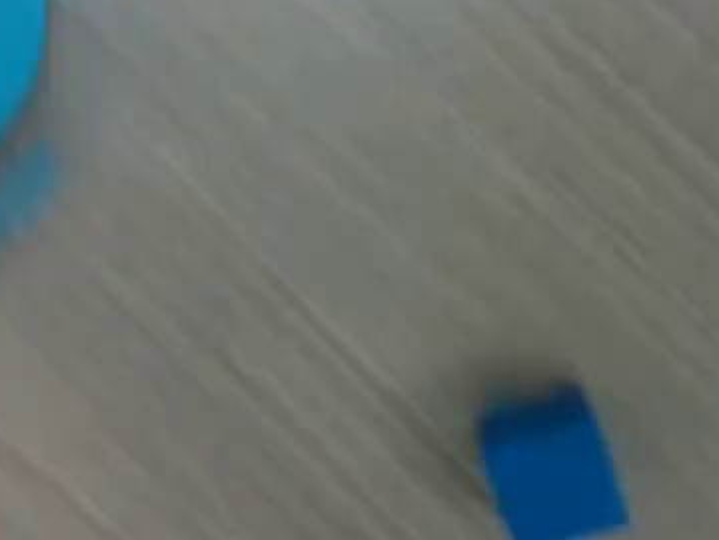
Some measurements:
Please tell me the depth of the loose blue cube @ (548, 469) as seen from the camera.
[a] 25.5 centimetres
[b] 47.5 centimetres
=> [a]
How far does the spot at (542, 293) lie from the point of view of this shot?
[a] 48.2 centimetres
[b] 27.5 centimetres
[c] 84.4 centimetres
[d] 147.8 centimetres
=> [b]
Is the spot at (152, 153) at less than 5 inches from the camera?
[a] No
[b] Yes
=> [a]
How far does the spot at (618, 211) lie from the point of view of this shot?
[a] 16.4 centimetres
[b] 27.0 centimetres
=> [b]
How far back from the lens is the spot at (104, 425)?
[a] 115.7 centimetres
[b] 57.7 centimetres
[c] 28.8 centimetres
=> [c]
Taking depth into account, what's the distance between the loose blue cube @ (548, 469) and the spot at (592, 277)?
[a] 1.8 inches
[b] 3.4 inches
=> [a]
